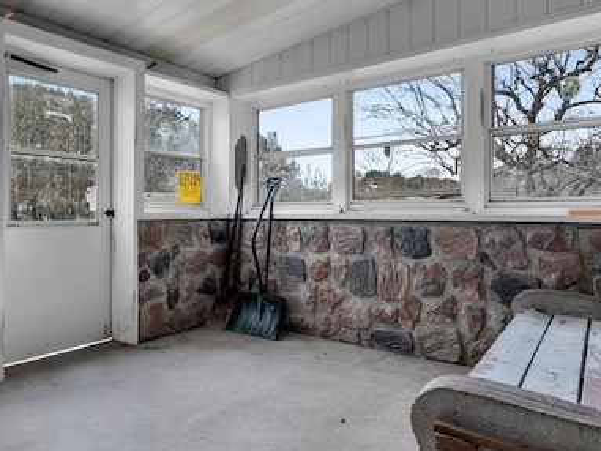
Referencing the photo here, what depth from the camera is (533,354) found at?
180 centimetres

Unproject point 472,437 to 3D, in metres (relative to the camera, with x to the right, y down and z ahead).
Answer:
(0.34, 0.42, 1.00)

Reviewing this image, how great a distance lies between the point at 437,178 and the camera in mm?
3540

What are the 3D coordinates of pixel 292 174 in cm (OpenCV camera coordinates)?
(-9, -47, 428)

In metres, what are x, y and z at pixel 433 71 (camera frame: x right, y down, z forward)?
(0.96, -1.14, 3.54)

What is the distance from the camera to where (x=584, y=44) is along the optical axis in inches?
120

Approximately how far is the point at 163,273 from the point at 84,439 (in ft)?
5.99

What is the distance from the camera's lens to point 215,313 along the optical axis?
421cm

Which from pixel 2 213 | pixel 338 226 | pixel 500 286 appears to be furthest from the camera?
pixel 338 226

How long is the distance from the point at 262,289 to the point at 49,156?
2.05 m

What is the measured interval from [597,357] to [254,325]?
262cm

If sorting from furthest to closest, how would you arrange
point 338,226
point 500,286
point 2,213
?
point 338,226, point 500,286, point 2,213

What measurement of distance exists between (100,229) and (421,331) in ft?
8.26

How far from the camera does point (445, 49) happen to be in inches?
129

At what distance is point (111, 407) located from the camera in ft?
7.74

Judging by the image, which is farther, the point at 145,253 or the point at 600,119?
the point at 145,253

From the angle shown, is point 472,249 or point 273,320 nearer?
point 472,249

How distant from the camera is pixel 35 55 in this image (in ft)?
9.97

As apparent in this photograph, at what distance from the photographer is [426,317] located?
3393 mm

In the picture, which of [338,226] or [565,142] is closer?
[565,142]

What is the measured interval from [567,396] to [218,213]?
11.2 feet

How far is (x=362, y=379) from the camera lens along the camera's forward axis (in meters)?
2.93

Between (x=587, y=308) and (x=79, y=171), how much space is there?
3.29 m
